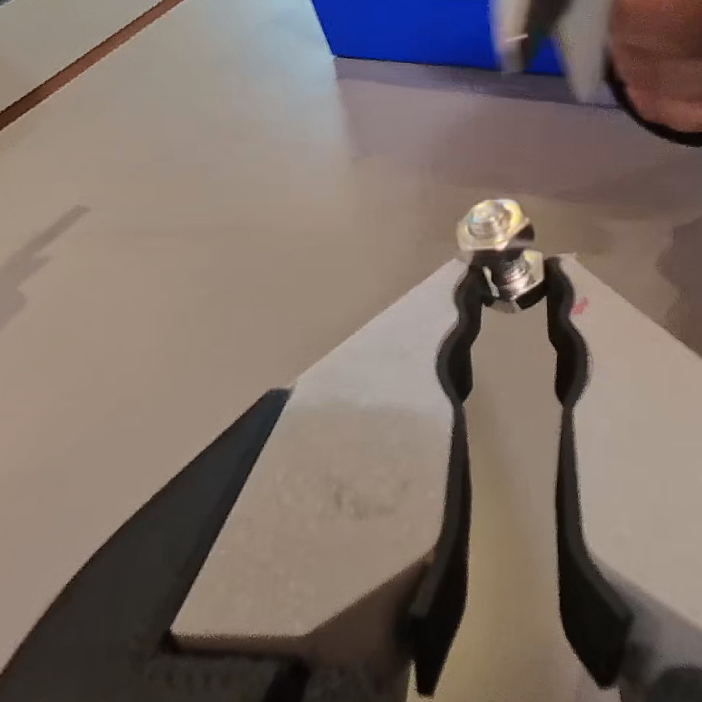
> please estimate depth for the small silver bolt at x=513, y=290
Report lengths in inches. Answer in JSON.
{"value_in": 5.0}
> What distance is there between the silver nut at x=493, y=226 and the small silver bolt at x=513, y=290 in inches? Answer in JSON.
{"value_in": 0.6}
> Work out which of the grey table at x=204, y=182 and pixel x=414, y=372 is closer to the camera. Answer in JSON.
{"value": "pixel x=414, y=372"}
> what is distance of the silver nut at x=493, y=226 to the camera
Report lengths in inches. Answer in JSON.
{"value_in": 4.7}
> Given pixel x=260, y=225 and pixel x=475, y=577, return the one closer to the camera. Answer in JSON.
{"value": "pixel x=475, y=577"}
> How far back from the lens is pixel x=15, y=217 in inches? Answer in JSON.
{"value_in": 16.4}
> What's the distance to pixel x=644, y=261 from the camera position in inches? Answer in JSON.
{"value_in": 10.8}
